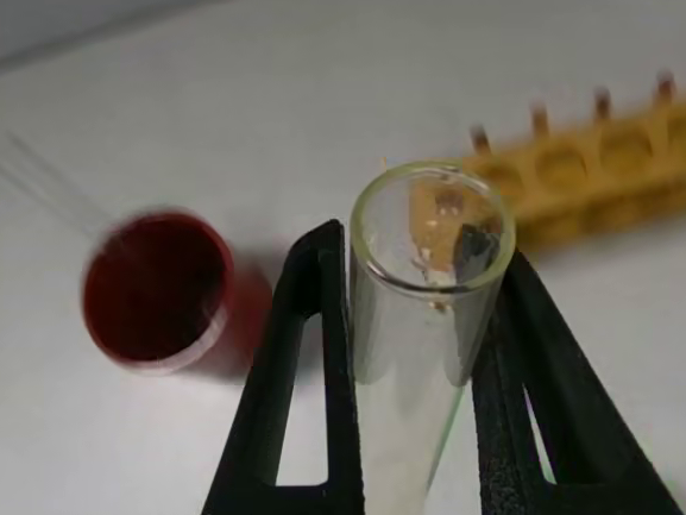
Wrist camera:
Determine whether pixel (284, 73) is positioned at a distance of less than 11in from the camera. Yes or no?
No.
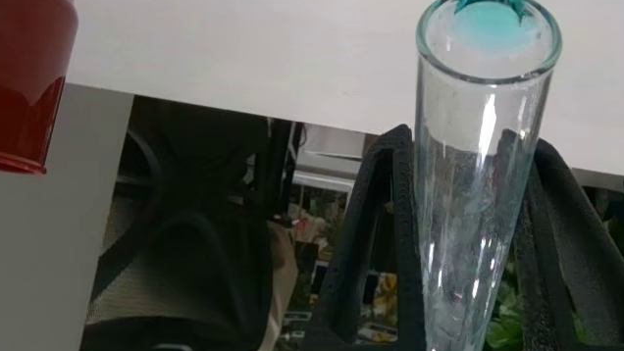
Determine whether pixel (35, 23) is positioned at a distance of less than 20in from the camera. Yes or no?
Yes.
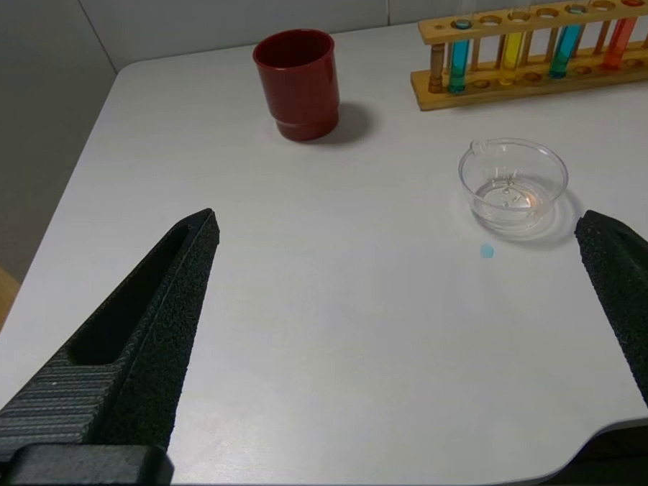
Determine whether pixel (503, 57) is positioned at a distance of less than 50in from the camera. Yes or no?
Yes.
